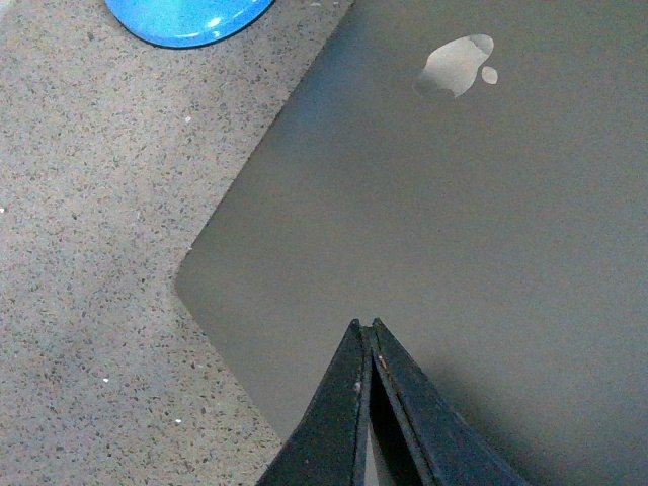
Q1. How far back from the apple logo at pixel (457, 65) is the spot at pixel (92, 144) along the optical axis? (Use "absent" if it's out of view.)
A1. Relative to the camera, the spot at pixel (92, 144) is deeper than the apple logo at pixel (457, 65) by 4.9 cm.

